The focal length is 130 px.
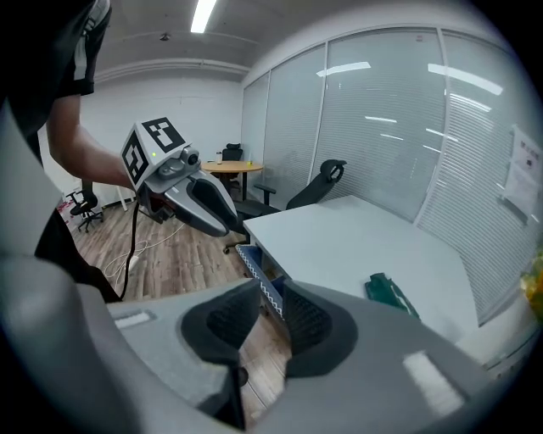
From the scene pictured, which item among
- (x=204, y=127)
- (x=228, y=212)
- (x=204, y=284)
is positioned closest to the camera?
(x=228, y=212)

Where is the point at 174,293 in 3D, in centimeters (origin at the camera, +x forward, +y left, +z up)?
(82.1, 82.8, -64.4)

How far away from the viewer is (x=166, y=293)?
2.621 feet

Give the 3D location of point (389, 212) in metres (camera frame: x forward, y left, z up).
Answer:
(0.793, -0.906, 0.039)

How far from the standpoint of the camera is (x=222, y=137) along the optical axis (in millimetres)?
2572

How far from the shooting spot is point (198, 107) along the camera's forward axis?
2014mm

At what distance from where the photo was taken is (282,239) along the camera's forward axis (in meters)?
0.440

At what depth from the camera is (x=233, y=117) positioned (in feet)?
7.995

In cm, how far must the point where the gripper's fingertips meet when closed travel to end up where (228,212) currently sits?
12.9

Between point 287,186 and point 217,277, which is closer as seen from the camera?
point 217,277

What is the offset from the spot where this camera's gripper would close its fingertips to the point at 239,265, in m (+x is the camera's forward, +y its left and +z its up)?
(1.100, 0.322, -0.430)

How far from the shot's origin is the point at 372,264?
1.146ft

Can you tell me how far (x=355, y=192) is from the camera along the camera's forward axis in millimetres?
1030

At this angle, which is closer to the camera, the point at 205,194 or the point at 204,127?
the point at 205,194

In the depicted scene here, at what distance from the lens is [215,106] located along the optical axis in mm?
2156

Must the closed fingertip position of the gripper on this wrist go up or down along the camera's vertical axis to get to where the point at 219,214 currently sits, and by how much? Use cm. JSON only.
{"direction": "up", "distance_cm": 5.7}

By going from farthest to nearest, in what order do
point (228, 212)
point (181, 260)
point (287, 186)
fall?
1. point (287, 186)
2. point (181, 260)
3. point (228, 212)

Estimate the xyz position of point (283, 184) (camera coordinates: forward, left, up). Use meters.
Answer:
(1.859, -0.164, 0.492)

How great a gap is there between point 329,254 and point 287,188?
152.2cm

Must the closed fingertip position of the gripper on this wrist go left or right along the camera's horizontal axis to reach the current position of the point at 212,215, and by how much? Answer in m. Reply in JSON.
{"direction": "left", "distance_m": 0.076}

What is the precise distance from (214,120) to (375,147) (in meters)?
3.068

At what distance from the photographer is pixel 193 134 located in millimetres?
2249

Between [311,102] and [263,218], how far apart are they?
58.55 inches

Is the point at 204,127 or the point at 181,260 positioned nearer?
the point at 181,260

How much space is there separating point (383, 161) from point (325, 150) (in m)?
0.584

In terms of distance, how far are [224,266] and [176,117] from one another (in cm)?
313.9

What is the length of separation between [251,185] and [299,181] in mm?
1408
